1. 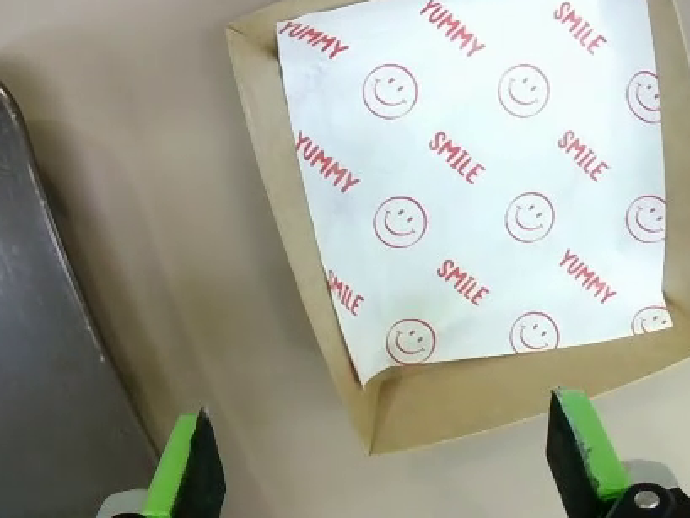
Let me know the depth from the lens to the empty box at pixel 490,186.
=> I'd say 7.9 inches.
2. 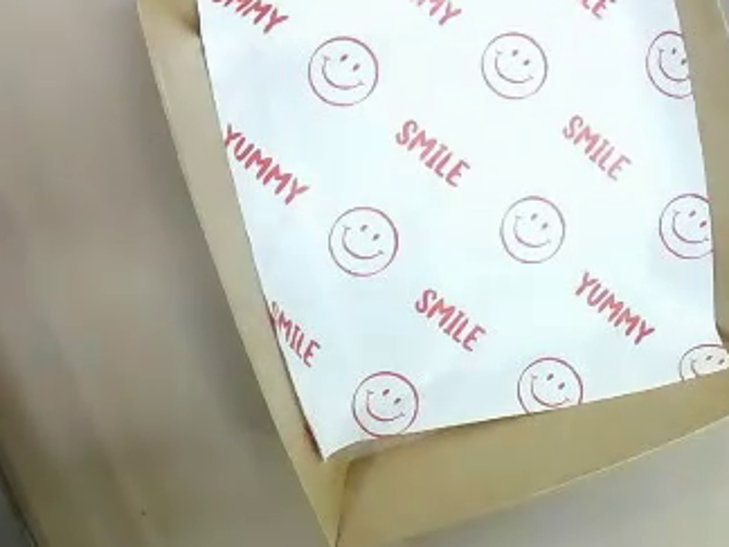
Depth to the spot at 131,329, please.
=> The depth is 8.3 inches.
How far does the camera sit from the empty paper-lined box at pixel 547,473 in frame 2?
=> I'd say 7.7 inches.
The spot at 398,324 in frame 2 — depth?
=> Around 8.4 inches.
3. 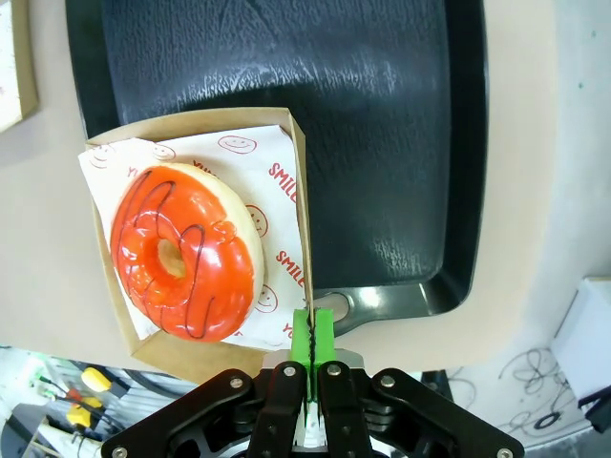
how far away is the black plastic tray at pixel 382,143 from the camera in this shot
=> Close to 9.2 inches.
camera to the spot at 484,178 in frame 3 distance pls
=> Close to 8.4 inches.
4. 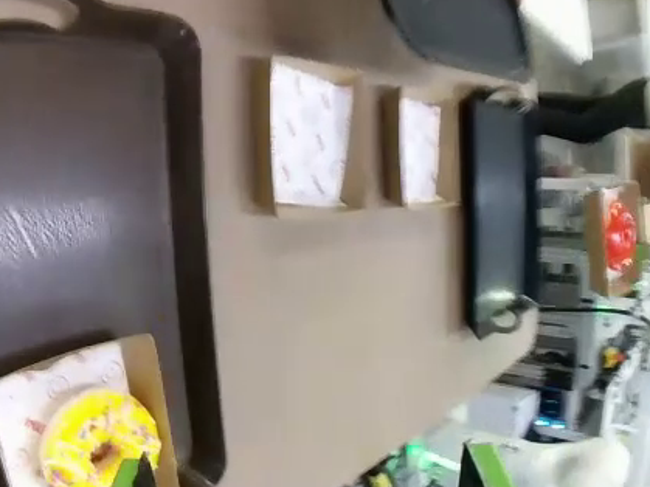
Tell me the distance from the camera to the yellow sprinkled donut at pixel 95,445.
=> About 13.8 inches from the camera.
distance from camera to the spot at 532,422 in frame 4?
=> I'd estimate 97.7 inches.
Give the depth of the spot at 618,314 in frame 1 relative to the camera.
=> Its depth is about 8.3 inches.
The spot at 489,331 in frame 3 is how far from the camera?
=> Roughly 12.5 inches.
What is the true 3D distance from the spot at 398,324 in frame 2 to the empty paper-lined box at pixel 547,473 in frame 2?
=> approx 2.2 inches
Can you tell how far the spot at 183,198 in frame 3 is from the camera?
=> It's about 5.3 inches away.
